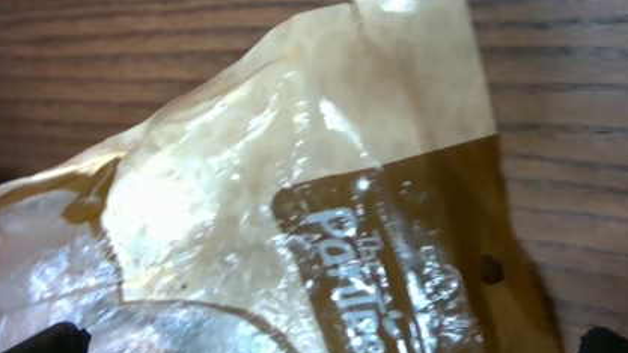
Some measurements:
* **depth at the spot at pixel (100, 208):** 0.142 m
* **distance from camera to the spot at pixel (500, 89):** 0.124 m
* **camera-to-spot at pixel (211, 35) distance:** 0.150 m
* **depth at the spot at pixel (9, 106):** 0.185 m
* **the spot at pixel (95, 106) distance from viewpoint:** 0.171 m
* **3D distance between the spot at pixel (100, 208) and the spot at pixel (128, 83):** 0.046 m
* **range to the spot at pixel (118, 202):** 0.139 m
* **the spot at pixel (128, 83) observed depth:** 0.164 m
